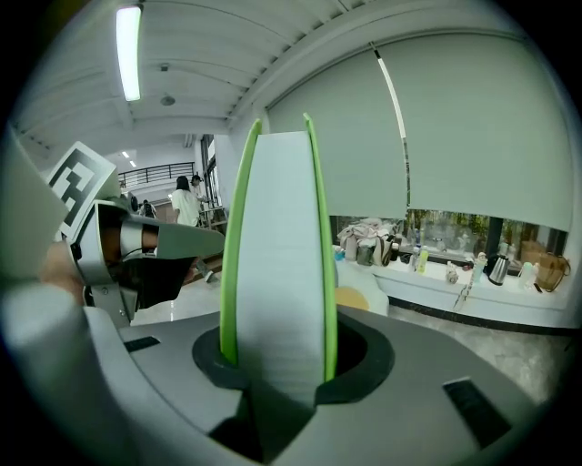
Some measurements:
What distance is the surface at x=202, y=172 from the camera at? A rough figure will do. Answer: About 552 centimeters
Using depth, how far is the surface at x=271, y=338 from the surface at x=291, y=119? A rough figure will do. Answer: About 220 centimeters
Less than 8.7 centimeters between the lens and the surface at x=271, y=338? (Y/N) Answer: Y
